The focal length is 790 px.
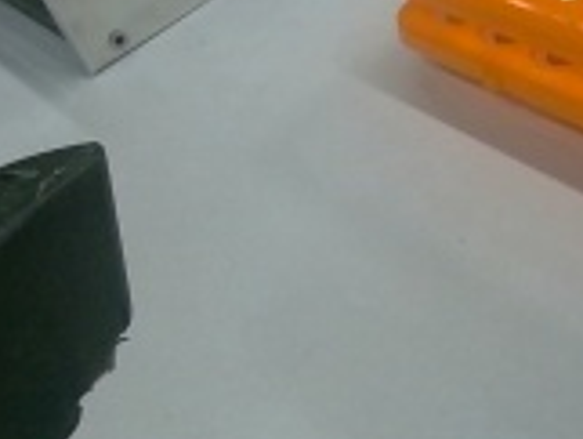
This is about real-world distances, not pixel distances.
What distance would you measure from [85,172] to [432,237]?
0.515ft

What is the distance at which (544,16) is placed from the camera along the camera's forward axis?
20.6 centimetres

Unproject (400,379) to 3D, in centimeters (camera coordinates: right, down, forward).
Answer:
(2.8, 4.0, 20.2)

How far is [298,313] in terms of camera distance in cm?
22.6

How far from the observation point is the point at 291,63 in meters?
0.305

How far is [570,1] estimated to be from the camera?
20.5 centimetres

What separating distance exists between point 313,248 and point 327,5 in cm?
12.9

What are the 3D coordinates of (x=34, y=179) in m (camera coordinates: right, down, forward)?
(-0.024, -0.004, 0.082)

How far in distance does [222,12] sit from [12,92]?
0.292 ft

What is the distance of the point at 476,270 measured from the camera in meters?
0.216

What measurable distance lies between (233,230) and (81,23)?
121 millimetres

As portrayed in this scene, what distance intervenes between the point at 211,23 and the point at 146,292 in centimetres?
13.8

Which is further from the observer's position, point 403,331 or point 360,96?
point 360,96

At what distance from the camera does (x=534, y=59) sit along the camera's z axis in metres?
0.230

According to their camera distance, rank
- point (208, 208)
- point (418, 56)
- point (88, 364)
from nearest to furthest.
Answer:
point (88, 364) → point (208, 208) → point (418, 56)

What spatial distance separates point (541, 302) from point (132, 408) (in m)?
0.111

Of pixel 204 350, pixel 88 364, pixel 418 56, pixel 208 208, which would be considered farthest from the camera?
pixel 418 56

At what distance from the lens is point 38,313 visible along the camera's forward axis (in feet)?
0.255

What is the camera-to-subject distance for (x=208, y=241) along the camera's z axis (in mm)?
255

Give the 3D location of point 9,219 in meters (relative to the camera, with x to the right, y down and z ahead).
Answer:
(-0.024, 0.000, 0.075)

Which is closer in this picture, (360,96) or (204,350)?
(204,350)

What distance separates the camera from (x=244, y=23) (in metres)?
0.333

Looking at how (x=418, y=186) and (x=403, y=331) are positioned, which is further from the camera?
(x=418, y=186)
